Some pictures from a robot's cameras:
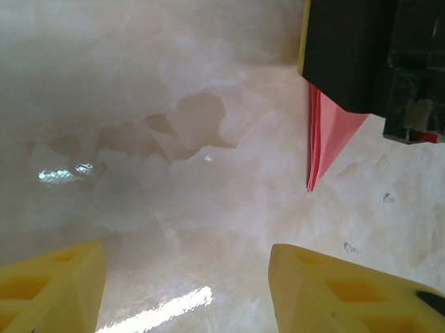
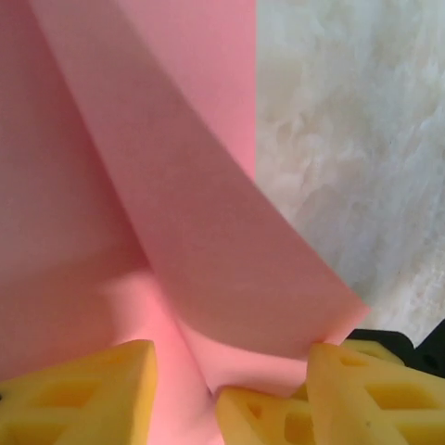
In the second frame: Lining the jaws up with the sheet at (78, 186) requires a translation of 3 centimetres to the left and 4 centimetres up.
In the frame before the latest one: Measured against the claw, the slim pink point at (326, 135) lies right.
